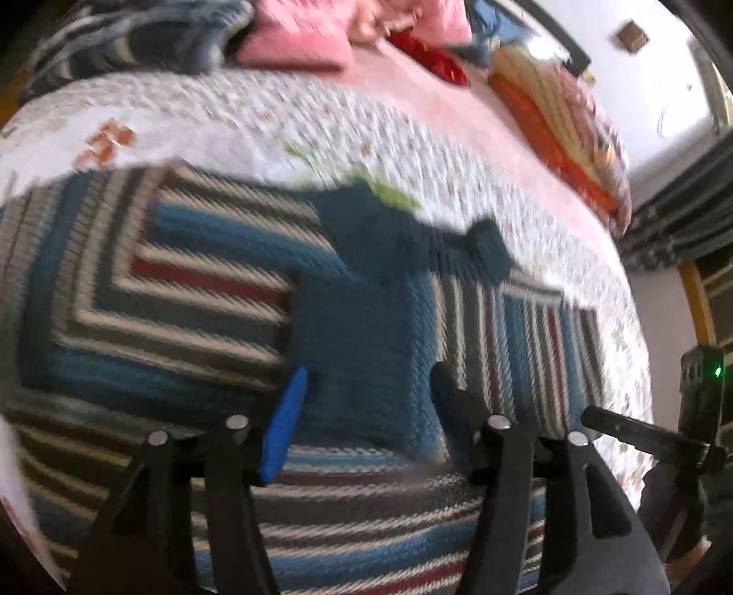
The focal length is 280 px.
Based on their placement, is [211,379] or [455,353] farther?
[455,353]

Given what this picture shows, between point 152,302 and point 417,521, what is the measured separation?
0.196m

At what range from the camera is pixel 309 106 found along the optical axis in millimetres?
233

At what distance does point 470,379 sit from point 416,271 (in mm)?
86

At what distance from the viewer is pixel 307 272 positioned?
0.164 m

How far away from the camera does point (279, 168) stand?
190 millimetres

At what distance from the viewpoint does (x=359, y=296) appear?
6.79 inches

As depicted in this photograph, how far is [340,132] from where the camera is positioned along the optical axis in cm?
23.4

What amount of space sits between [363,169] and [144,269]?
18.8cm

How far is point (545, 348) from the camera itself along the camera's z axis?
0.772 ft

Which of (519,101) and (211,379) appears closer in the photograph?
(211,379)

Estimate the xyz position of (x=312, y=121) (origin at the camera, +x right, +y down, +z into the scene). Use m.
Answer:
(-0.052, -0.171, 0.225)

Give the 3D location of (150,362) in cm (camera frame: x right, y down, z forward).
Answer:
(-10.7, 3.0, 10.6)

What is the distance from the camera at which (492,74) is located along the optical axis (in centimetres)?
71.5

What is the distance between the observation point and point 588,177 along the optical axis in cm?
55.1

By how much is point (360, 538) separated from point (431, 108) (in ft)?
1.704

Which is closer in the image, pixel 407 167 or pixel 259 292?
pixel 259 292

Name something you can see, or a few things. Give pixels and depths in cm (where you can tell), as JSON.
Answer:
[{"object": "white wall", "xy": [664, 92]}, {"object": "dark curtain", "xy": [678, 220]}, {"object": "pink sheet", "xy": [412, 87], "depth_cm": 38.3}]
